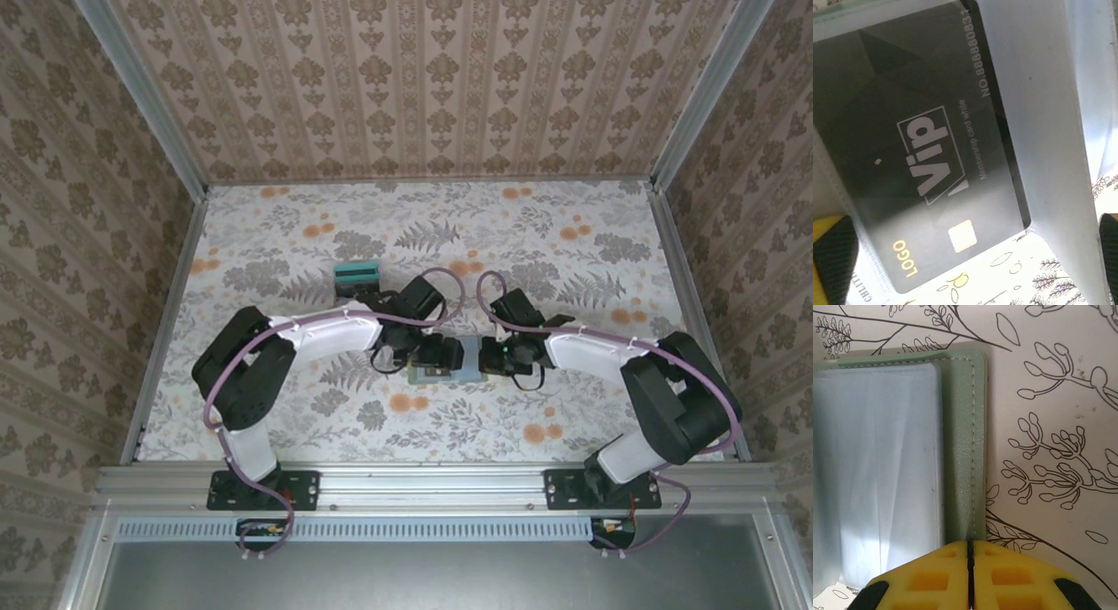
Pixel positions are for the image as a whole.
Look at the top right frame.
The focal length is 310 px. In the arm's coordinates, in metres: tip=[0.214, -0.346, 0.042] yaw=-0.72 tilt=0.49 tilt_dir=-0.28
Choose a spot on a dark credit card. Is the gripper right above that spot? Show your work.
Dark credit card: pixel (912, 155)
Spot straight below the gripper: (956, 204)
Error right in the image ≈ -0.013 m
Error up in the image ≈ 0.021 m
Image right, in the arm's axes = (cos(yaw), sin(yaw)) = (cos(-0.72), sin(-0.72)) = (0.752, -0.659)
Image up, in the arm's axes = (-sin(yaw), cos(yaw)) = (0.659, 0.752)
Move = error right · image right + error up · image up = -0.013 · (0.752, -0.659) + 0.021 · (0.659, 0.752) = (0.004, 0.024) m
Target = tip + move = (0.214, -0.346) + (0.004, 0.024) = (0.218, -0.322) m
Length of the move = √(0.004² + 0.024²) = 0.024 m
Lined up (within 0.02 m)? 0.024 ≥ 0.02, so no
